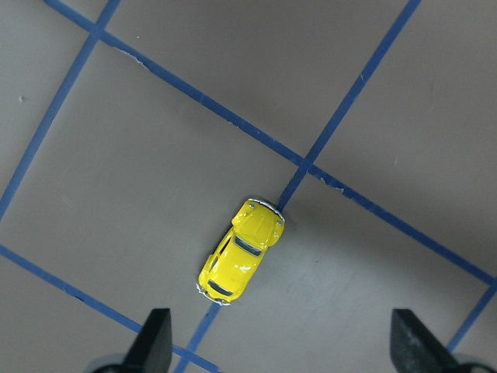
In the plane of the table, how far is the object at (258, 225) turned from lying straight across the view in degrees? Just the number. 56
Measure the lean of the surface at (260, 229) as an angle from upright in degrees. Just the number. 69
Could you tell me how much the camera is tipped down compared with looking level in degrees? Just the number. 82
